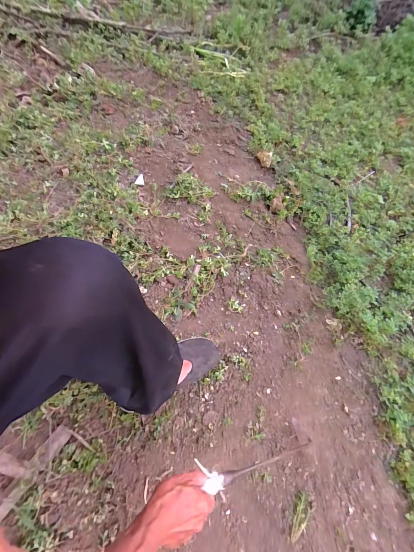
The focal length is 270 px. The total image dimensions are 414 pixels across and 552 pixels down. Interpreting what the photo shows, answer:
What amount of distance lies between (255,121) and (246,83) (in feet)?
0.72

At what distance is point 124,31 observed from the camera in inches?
49.79

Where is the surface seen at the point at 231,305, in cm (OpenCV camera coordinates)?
(6.8, 7.9, 73.8)

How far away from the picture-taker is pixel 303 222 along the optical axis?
89.9 cm

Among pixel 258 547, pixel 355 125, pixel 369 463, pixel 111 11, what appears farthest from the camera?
pixel 111 11

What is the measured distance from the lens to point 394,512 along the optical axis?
0.58 meters

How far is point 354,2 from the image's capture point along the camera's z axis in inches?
52.37

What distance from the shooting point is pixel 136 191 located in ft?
2.86

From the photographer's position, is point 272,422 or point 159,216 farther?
point 159,216

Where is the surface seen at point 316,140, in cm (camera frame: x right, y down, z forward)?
(44.6, -55.3, 108.4)

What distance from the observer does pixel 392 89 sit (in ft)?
4.04

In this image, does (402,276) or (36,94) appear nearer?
(402,276)

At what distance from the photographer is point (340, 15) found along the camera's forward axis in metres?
1.36

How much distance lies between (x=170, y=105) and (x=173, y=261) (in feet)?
2.50

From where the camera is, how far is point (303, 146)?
100.9 cm

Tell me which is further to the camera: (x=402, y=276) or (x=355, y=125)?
(x=355, y=125)

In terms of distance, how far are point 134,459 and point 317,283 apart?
64.3 centimetres

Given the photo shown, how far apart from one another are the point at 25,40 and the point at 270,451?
180.5 centimetres

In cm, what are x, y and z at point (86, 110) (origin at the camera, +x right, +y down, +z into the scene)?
(-47.4, -64.9, 104.9)

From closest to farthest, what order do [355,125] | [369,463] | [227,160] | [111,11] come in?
1. [369,463]
2. [227,160]
3. [355,125]
4. [111,11]

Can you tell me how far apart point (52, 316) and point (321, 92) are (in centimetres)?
143.6

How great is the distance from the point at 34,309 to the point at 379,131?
4.351 ft

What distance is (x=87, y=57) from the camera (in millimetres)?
1215
